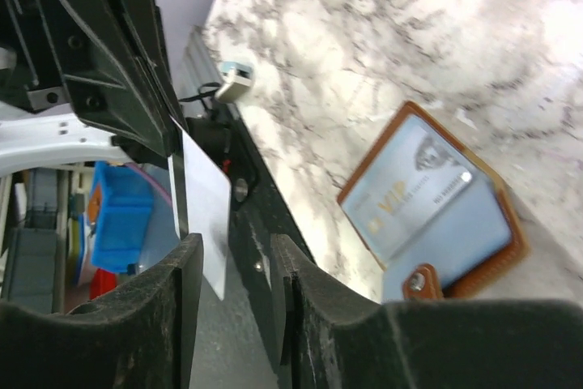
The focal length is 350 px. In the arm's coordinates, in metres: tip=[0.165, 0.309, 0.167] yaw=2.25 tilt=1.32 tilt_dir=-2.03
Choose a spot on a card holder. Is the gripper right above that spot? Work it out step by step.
Card holder: pixel (423, 202)
Spot straight below the gripper: (237, 240)
Error right in the image ≈ -0.005 m (measured parallel to the ground, though from here the point appears right of the landing spot)
Error up in the image ≈ 0.029 m
Image right, in the arm's axes = (cos(yaw), sin(yaw)) = (cos(2.25), sin(2.25)) = (-0.628, 0.778)
Image up, in the arm's axes = (-sin(yaw), cos(yaw)) = (-0.778, -0.628)
Move = error right × image right + error up × image up = -0.005 × (-0.628, 0.778) + 0.029 × (-0.778, -0.628) = (-0.019, -0.022) m
New position = tip + move = (0.165, 0.309) + (-0.019, -0.022) = (0.146, 0.287) m
Length of the move = √((-0.019)² + (-0.022)²) = 0.029 m
Lined up (within 0.02 m)? 0.029 ≥ 0.02, so no
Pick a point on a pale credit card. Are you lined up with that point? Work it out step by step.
Pale credit card: pixel (416, 177)
Spot straight below the gripper: (237, 240)
Error right in the image ≈ -0.007 m (measured parallel to the ground, though from here the point appears right of the landing spot)
Error up in the image ≈ 0.047 m
Image right, in the arm's axes = (cos(yaw), sin(yaw)) = (cos(2.25), sin(2.25)) = (-0.628, 0.778)
Image up, in the arm's axes = (-sin(yaw), cos(yaw)) = (-0.778, -0.628)
Move = error right × image right + error up × image up = -0.007 × (-0.628, 0.778) + 0.047 × (-0.778, -0.628) = (-0.032, -0.035) m
New position = tip + move = (0.165, 0.309) + (-0.032, -0.035) = (0.133, 0.274) m
Length of the move = √((-0.032)² + (-0.035)²) = 0.047 m
Lined up (within 0.02 m)? 0.047 ≥ 0.02, so no
